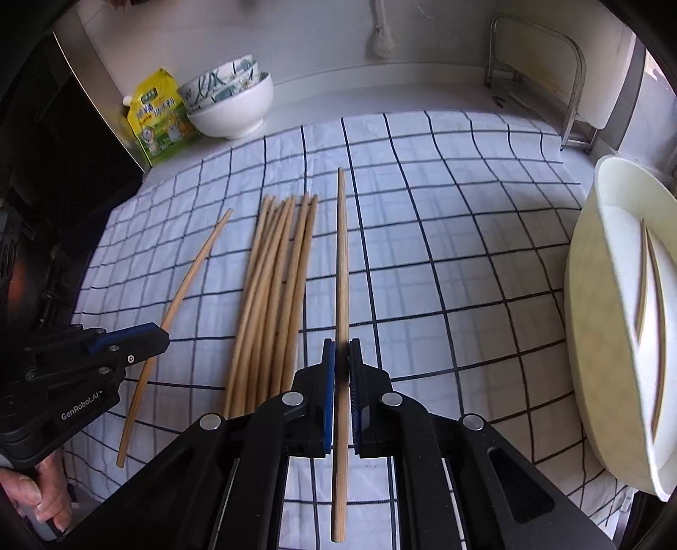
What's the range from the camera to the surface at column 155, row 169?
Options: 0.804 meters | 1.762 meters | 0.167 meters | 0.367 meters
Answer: 0.367 meters
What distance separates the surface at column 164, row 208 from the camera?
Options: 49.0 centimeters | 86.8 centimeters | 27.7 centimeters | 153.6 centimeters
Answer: 27.7 centimeters
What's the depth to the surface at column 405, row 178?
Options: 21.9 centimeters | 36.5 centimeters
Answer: 21.9 centimeters
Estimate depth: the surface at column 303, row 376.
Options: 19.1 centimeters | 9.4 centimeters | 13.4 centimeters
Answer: 9.4 centimeters
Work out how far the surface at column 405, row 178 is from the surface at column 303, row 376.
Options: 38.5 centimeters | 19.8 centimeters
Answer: 19.8 centimeters
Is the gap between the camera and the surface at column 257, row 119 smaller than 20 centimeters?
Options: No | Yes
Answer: No
